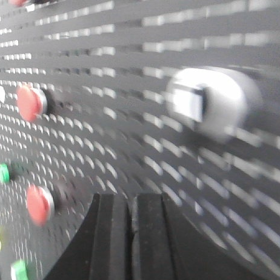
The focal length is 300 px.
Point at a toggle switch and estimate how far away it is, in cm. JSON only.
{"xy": [212, 103], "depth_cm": 15.4}
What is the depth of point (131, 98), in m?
0.215
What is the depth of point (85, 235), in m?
0.083
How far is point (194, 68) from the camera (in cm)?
16.8
